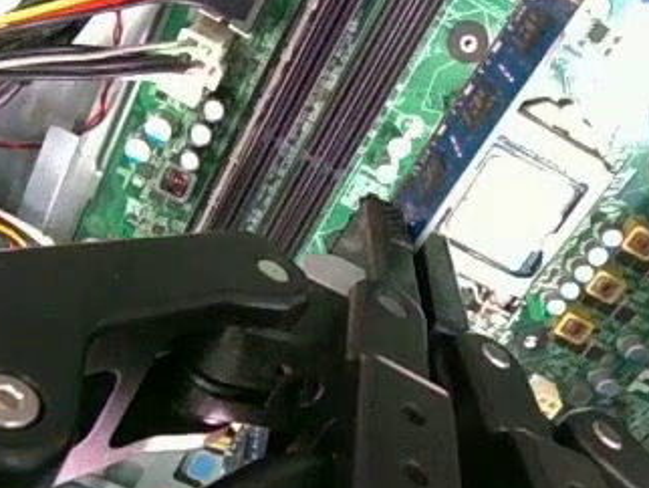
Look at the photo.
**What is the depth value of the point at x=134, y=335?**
0.096 m

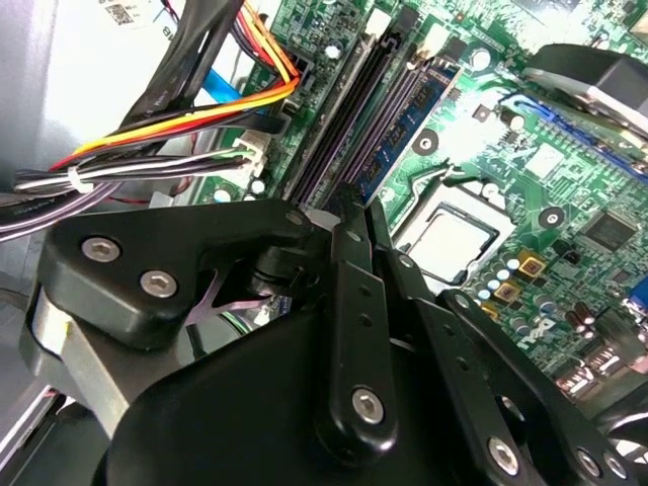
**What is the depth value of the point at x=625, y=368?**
0.225 m

